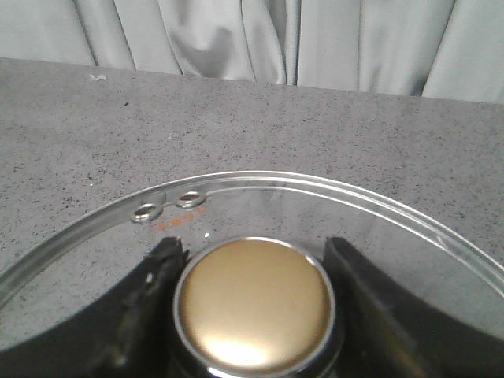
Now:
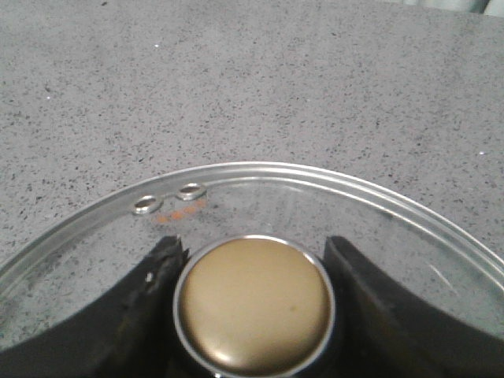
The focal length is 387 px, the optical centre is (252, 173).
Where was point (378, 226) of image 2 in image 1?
hidden
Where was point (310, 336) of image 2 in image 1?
moved
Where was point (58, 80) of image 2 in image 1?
[98, 170]
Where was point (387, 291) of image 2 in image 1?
on the gripper
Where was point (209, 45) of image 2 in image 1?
[209, 134]
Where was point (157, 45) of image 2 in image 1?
[169, 137]
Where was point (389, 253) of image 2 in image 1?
hidden
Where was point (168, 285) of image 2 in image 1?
on the gripper
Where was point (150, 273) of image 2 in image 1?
on the gripper
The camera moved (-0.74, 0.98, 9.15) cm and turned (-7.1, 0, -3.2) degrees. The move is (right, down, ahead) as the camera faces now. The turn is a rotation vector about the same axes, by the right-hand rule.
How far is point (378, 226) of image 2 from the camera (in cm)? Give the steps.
In image 1: hidden, so can't triangulate
Depth by eye ≈ 20.8 cm
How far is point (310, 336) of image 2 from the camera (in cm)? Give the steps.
In image 1: it moved, so can't triangulate
Depth by eye ≈ 8.7 cm
